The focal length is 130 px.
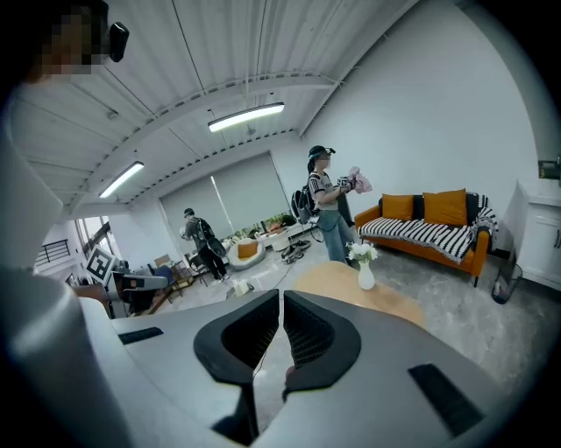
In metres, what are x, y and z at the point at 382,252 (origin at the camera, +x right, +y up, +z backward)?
(1.430, -0.381, -1.568)

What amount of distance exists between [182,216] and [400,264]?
183.24 inches

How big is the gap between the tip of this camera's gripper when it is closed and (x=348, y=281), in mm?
969

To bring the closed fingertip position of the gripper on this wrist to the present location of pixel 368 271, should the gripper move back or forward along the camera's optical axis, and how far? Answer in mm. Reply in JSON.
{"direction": "forward", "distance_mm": 576}

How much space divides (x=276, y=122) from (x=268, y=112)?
1.143 m

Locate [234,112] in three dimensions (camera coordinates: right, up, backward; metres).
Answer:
(-0.788, 1.934, -1.782)

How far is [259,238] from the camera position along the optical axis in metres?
3.498

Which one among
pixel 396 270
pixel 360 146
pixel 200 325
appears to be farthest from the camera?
pixel 360 146

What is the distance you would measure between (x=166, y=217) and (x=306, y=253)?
389.4 centimetres

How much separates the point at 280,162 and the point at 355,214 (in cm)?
234.7

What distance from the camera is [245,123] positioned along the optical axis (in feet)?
7.373

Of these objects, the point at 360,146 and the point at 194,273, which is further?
the point at 194,273

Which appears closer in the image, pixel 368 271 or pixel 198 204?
pixel 368 271

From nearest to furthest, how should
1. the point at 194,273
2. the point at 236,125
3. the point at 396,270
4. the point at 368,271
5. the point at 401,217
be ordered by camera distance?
the point at 368,271 < the point at 396,270 < the point at 401,217 < the point at 236,125 < the point at 194,273

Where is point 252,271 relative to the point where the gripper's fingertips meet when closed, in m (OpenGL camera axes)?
(-0.585, -0.908, -2.511)

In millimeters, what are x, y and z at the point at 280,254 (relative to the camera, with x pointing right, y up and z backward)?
(-14, -664, -2986)

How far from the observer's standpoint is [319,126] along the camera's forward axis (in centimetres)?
253.5

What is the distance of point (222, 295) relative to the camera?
2.084 meters

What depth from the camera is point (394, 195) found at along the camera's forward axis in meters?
1.536

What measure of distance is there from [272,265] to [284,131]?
11.187ft

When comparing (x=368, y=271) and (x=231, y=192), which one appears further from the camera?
(x=231, y=192)

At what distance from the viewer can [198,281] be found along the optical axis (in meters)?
3.004

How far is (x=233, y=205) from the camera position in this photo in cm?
345.4

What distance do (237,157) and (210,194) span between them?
124.8 centimetres

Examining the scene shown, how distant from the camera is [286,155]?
11.122ft

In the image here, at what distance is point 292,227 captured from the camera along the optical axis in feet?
11.967

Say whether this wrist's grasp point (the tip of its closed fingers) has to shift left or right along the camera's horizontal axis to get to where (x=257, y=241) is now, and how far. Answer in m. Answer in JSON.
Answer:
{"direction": "left", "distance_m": 0.586}
